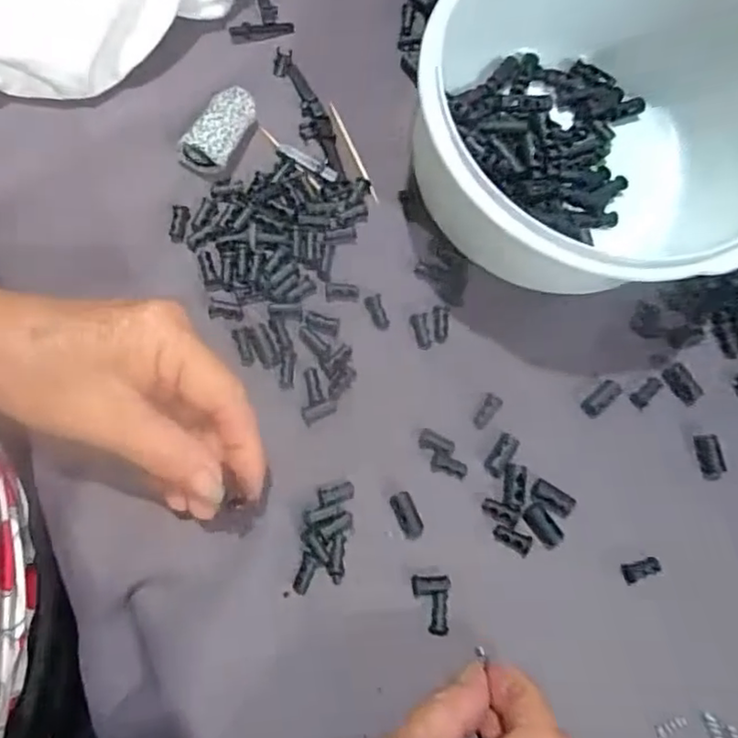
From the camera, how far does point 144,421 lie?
0.756 feet

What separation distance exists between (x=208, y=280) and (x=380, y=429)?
110mm

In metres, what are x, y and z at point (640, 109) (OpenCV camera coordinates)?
(0.144, -0.141, 0.340)

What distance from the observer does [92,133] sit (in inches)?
11.62

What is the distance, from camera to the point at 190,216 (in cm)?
29.3

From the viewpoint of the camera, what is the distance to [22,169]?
11.30 inches

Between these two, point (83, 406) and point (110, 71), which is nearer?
point (83, 406)

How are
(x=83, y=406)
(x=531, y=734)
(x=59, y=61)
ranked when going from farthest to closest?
(x=59, y=61)
(x=531, y=734)
(x=83, y=406)

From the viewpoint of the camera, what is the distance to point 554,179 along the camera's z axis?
31.4 centimetres

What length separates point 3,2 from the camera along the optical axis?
10.69 inches

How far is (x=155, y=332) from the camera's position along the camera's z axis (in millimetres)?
223

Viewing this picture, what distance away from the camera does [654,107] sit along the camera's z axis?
336 mm

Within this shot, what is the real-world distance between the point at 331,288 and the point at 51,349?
0.136 m

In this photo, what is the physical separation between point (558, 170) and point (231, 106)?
0.554ft

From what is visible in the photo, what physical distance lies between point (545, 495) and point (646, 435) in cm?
6.2

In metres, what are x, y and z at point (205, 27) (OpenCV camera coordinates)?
(-0.089, -0.186, 0.312)

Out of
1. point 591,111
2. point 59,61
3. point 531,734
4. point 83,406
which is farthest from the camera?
point 591,111

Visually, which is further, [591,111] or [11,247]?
[591,111]

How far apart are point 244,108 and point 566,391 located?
21.5cm

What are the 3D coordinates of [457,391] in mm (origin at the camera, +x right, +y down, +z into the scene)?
(41, 10, 305)

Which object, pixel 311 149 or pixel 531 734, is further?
pixel 311 149

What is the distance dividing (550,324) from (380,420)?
98mm

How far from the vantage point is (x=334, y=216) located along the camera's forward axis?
0.307 meters
